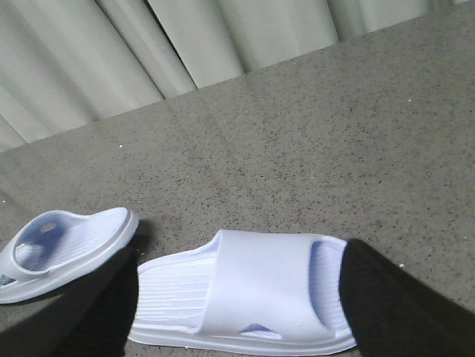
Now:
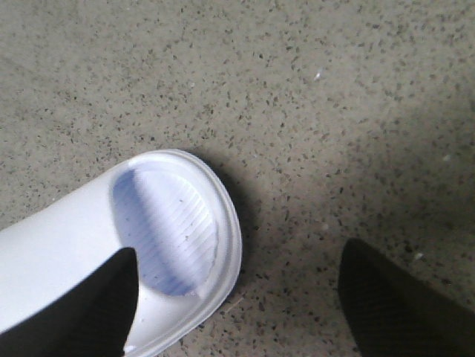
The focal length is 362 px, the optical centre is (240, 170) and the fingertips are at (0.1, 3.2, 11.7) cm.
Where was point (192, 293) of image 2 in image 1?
[332, 331]
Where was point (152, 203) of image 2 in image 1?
[324, 265]
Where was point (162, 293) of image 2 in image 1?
[318, 318]
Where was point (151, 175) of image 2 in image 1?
[331, 251]
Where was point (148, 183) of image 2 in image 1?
[327, 254]
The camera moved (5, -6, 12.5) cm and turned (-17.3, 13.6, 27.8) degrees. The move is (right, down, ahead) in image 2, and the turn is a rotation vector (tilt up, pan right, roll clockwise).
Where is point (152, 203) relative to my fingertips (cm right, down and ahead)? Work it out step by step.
In image 1: (324, 265)
Lens distortion: small
Corrected for the turn = (324, 265) rotated by (17.3, -13.6, -27.8) degrees = (246, 129)
Shift in x = 246 - 152 = 94 px
Pixels from centre = 246 - 240 = 6 px
Depth = (focal length * move right - pixels from centre * move ahead) / shift = (362 * 5 - 6 * 12.5) / 94 = (1810 - 75) / 94 = 1735 / 94 = 18.5 cm
Right of the camera = (x - centre x) * depth / focal length = (152 - 240) * 18.5 / 362 = -4.5 cm
Down from the camera = (y - centre y) * depth / focal length = (203 - 170) * 18.5 / 362 = 1.7 cm
Offset = (right, down, depth) - fingertips = (-4.5, 1.7, 18.5) - (0.1, 3.2, 11.7) = (-4.6, -1.5, 6.8) cm
Would the fingertips close on that exact spot? no
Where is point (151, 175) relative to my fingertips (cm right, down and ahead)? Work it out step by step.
In image 1: (331, 251)
Lens distortion: small
Corrected for the turn = (331, 251) rotated by (17.3, -13.6, -27.8) degrees = (246, 114)
Shift in x = 246 - 151 = 95 px
Pixels from centre = 246 - 240 = 6 px
Depth = (focal length * move right - pixels from centre * move ahead) / shift = (362 * 5 - 6 * 12.5) / 95 = (1810 - 75) / 95 = 1735 / 95 = 18.3 cm
Right of the camera = (x - centre x) * depth / focal length = (151 - 240) * 18.3 / 362 = -4.5 cm
Down from the camera = (y - centre y) * depth / focal length = (175 - 170) * 18.3 / 362 = 0.3 cm
Offset = (right, down, depth) - fingertips = (-4.5, 0.3, 18.3) - (0.1, 3.2, 11.7) = (-4.6, -2.9, 6.6) cm
Would the fingertips close on that exact spot? no
